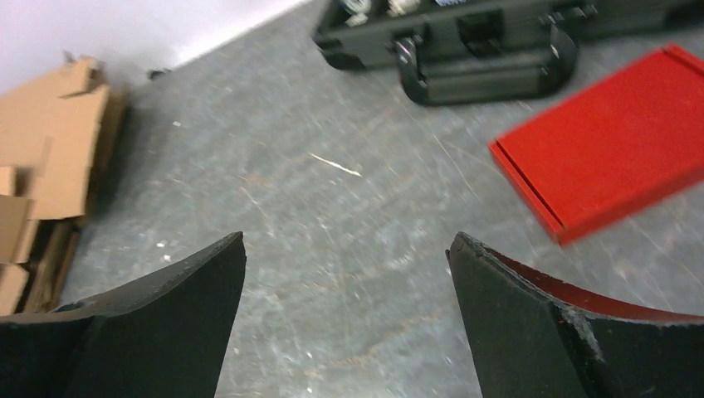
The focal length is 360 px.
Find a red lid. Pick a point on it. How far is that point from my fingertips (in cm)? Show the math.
Where the fingertips would meet: at (346, 240), depth ≈ 15.0 cm
Red lid: at (615, 158), depth ≈ 21.6 cm
Forward = object depth - fingertip depth = 21.6 - 15.0 = 6.6 cm
Right of the fingertips ≈ 16.3 cm
Down from the fingertips ≈ -4.2 cm
Distance = sqrt(forward^2 + right^2 + down^2) = sqrt(6.6^2 + 16.3^2 + (-4.2)^2) = 18.1 cm
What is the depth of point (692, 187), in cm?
21.2
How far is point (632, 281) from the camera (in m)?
0.205
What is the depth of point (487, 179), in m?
0.273
